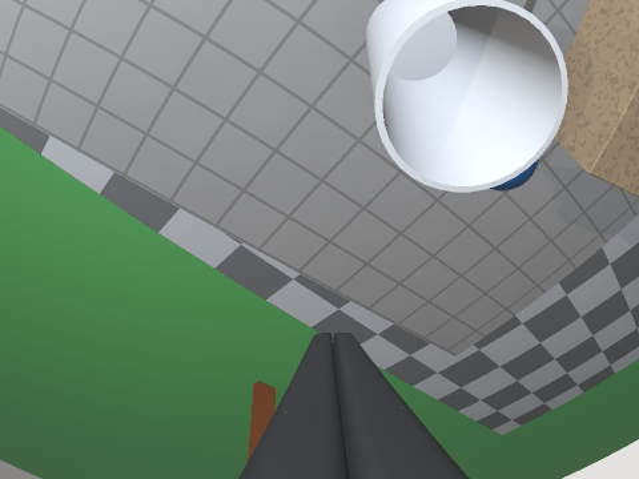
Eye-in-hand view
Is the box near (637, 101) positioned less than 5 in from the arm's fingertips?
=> No
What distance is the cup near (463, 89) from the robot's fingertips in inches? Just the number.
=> 7
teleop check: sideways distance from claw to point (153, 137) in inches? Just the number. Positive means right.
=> -4
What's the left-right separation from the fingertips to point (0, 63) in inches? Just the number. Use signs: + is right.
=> -8
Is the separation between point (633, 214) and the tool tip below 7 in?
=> No
